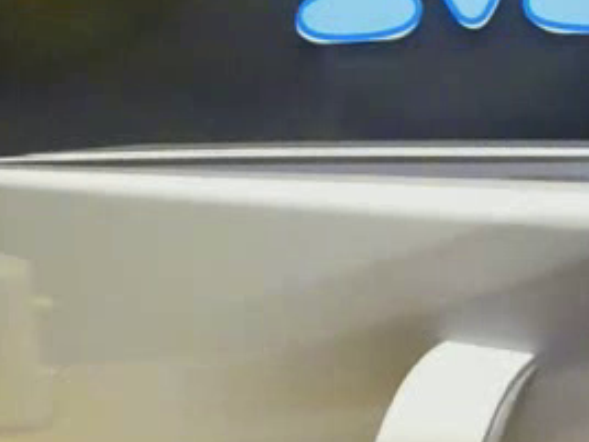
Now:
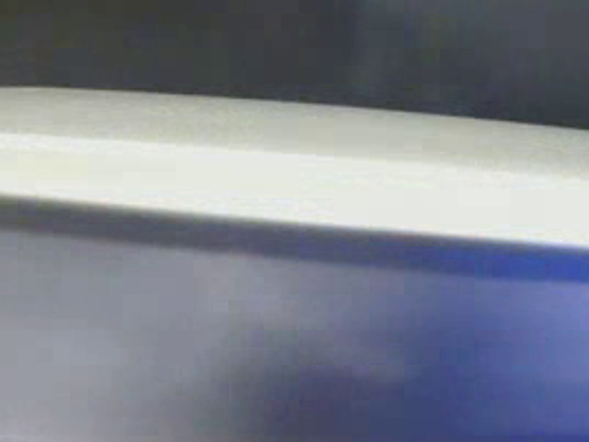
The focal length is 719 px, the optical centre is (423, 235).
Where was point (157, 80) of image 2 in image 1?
[209, 132]
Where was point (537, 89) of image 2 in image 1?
[431, 118]
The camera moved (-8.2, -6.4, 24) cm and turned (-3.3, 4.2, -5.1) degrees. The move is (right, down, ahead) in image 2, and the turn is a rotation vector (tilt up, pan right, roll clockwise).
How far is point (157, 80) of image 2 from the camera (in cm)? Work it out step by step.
Same point in image 1: (209, 132)
Lens distortion: too large to triangulate
Estimated depth ≈ 35.9 cm
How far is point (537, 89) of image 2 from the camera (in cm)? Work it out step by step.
Same point in image 1: (431, 118)
Lens distortion: too large to triangulate
Estimated depth ≈ 35.4 cm
